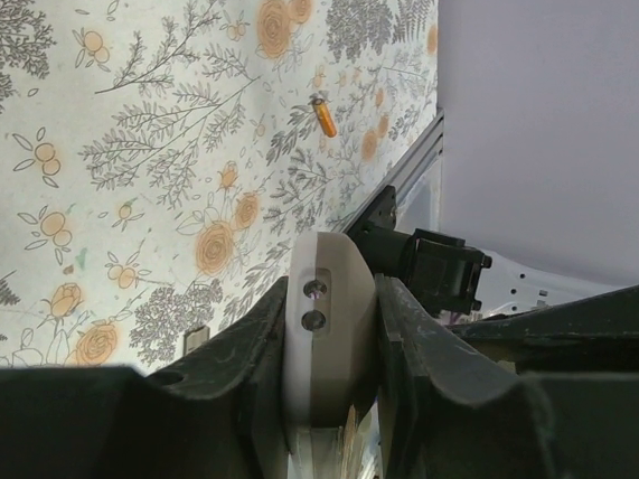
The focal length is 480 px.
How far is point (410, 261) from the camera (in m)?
0.526
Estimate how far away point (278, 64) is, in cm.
37.8
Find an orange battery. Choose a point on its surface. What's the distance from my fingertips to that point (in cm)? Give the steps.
Where the fingertips would meet: pixel (342, 286), depth ≈ 14.9 cm
Orange battery: pixel (322, 119), depth ≈ 44.5 cm
Forward = object depth - fingertip depth = 44.5 - 14.9 = 29.6 cm
Right of the fingertips ≈ -2.2 cm
Down from the fingertips ≈ -11.7 cm
Distance = sqrt(forward^2 + right^2 + down^2) = sqrt(29.6^2 + (-2.2)^2 + (-11.7)^2) = 31.9 cm
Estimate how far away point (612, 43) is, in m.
0.612
